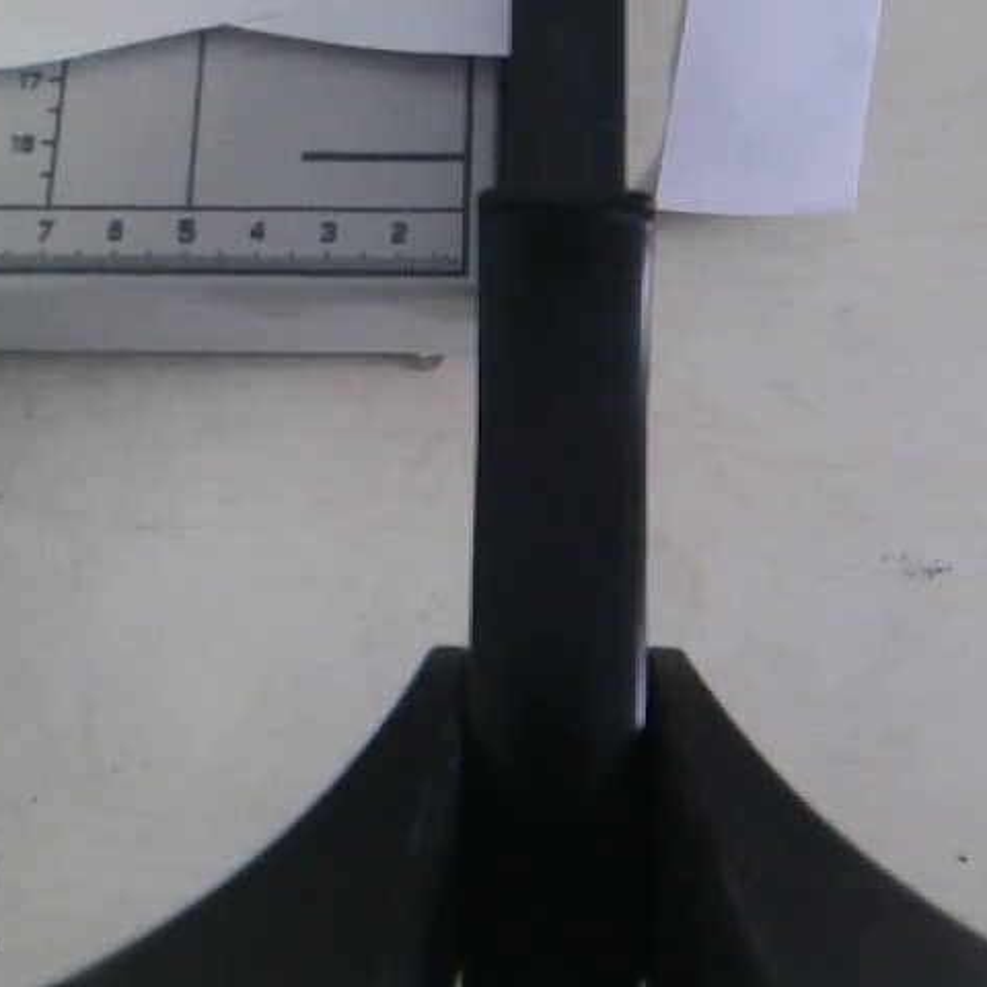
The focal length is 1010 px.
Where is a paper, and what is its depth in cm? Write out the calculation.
Location: (776, 72)
Endpoints: (675, 92), (866, 117)
Span in the image = sqrt((866 - 675)^2 + (117 - 92)^2) = 193 px
Physical span ≈ 3.6 cm
Distance = focal length * physical span / span in the image = 1010 * 3.6 / 193 = 18.8 cm
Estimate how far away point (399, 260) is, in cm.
14.5
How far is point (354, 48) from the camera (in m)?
0.151
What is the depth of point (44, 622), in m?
0.173
